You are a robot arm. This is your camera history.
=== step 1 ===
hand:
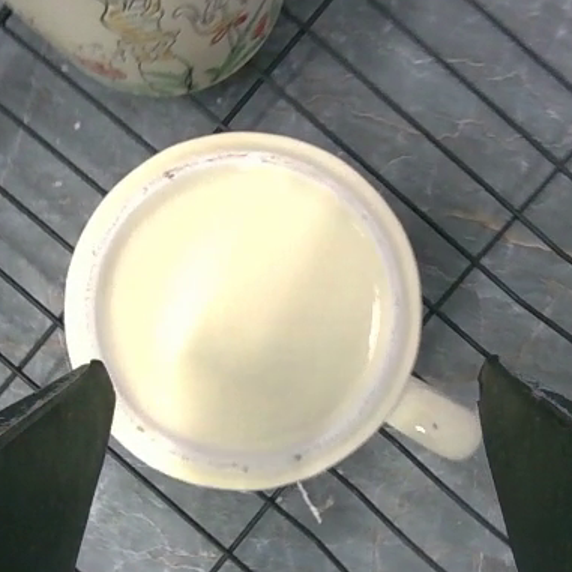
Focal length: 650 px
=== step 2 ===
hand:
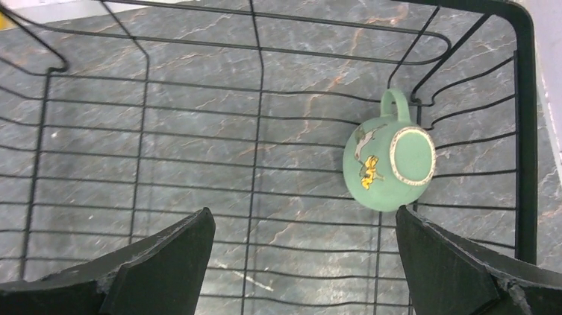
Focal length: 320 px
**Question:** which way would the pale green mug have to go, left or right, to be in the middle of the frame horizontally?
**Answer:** Left

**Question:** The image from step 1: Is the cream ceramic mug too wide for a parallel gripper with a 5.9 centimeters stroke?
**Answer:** Yes

